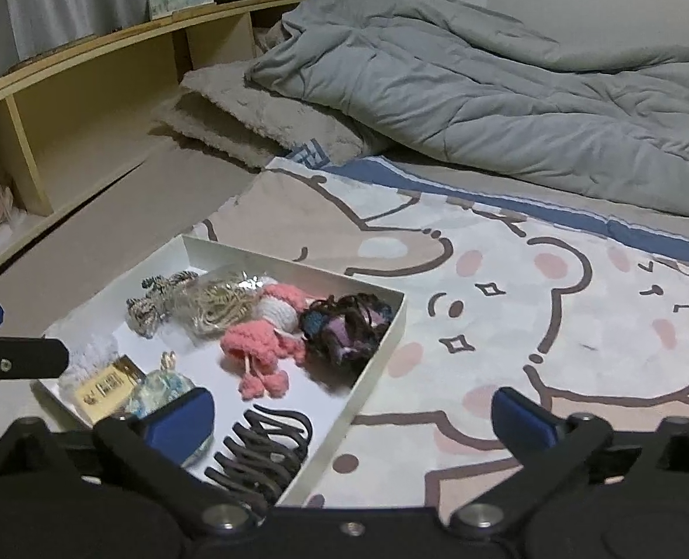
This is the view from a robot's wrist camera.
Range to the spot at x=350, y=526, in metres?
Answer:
Roughly 0.054 m.
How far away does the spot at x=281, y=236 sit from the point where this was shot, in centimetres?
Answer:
Roughly 60.3 cm.
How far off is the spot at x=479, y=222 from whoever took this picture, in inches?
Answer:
Roughly 22.2 in.
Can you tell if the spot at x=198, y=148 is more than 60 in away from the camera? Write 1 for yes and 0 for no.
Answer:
0
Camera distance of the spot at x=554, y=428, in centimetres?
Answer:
Roughly 8.7 cm.
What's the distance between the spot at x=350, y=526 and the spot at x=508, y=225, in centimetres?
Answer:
Roughly 55.3 cm.
